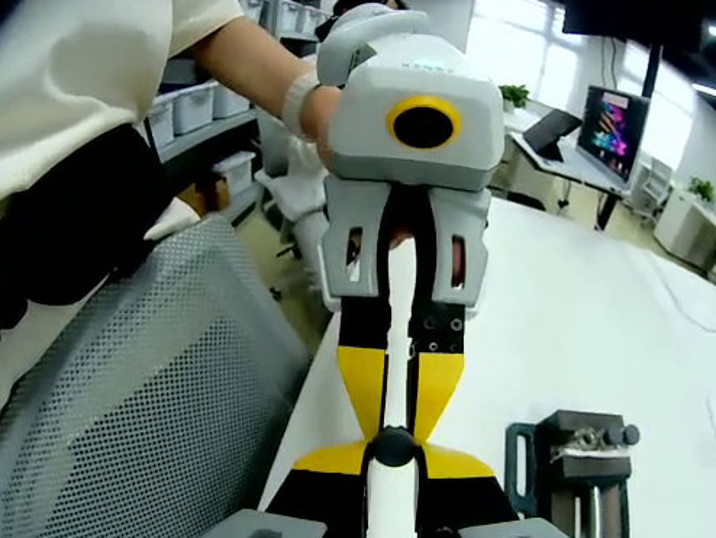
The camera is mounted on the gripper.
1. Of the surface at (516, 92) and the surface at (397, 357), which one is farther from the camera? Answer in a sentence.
Of the surface at (397, 357) and the surface at (516, 92), the one with the larger depth is the surface at (516, 92).
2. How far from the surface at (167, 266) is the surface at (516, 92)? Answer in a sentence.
A string stretched from the surface at (516, 92) to the surface at (167, 266) would measure 3.266 m.
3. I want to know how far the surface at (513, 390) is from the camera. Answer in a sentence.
Relative to the camera, the surface at (513, 390) sits at a depth of 0.243 m.
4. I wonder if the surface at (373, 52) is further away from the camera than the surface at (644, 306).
no
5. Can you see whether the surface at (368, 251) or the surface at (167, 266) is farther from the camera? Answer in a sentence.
Between the surface at (368, 251) and the surface at (167, 266), the greater distance from the camera belongs to the surface at (167, 266).
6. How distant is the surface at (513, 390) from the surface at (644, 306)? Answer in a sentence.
Going straight from the surface at (644, 306) to the surface at (513, 390) covers 0.350 m.
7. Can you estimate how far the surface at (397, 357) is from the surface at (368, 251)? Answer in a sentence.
The estimated distance from the surface at (397, 357) to the surface at (368, 251) is 0.168 m.
